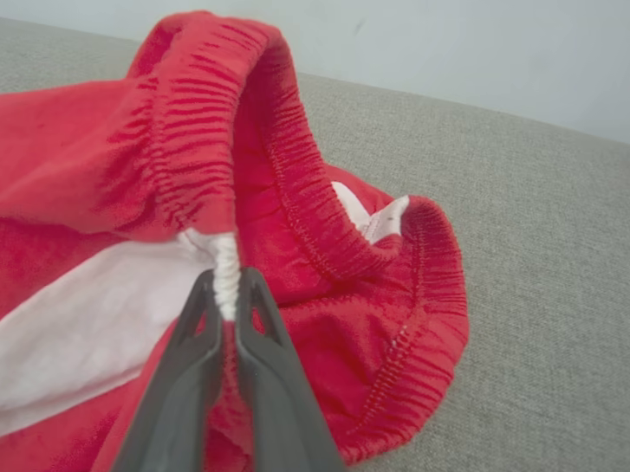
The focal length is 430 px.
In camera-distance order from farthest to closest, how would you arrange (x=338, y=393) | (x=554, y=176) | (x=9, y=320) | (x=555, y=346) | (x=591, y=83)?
1. (x=591, y=83)
2. (x=554, y=176)
3. (x=555, y=346)
4. (x=338, y=393)
5. (x=9, y=320)

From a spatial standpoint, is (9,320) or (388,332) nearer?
(9,320)

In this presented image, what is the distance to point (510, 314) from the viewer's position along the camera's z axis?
17.8 centimetres

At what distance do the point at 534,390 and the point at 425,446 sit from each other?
47 millimetres

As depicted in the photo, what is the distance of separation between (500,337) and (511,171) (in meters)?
0.132

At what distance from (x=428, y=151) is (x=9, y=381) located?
0.244 meters

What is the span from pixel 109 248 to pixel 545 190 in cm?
23.4

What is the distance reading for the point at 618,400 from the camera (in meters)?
0.157

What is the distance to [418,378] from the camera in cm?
13.4

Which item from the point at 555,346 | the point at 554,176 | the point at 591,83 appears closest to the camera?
the point at 555,346

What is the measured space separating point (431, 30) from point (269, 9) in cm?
17.6

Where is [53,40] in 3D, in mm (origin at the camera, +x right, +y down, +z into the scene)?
(-210, -159, 324)

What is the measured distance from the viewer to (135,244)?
0.108m

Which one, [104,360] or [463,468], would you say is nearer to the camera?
[104,360]

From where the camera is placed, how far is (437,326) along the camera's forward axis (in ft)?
0.478

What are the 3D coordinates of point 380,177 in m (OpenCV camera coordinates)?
(0.034, -0.031, 0.239)

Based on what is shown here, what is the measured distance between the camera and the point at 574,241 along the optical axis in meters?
0.222

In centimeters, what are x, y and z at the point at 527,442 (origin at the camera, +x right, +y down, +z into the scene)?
(6.6, 6.5, 14.0)

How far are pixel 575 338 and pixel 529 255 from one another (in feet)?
0.146

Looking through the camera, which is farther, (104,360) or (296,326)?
(296,326)

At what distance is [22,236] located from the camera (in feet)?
0.328

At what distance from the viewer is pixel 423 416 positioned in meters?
0.131

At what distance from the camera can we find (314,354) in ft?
0.430
